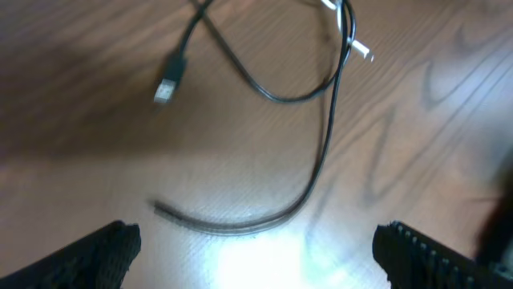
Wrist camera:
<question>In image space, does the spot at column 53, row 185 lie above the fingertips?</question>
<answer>Yes.</answer>
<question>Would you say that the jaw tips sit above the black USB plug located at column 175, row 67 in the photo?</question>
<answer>No.</answer>
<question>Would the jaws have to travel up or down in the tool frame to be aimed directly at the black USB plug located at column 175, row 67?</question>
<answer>Shift up.</answer>
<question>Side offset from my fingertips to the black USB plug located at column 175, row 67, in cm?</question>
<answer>I'd say 7.1cm left.</answer>
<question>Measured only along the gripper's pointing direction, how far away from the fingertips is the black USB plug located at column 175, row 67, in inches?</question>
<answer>Approximately 6.2in.</answer>
